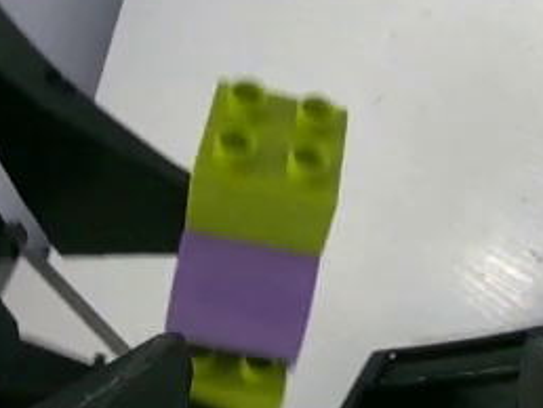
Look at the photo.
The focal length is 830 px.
Does the width of the yellow-green lego near (268, 162) exceed 20 mm? Answer: yes
Tell me the distance between the camera and the yellow-green lego near (268, 162). Answer: The camera is 180 mm from the yellow-green lego near (268, 162).
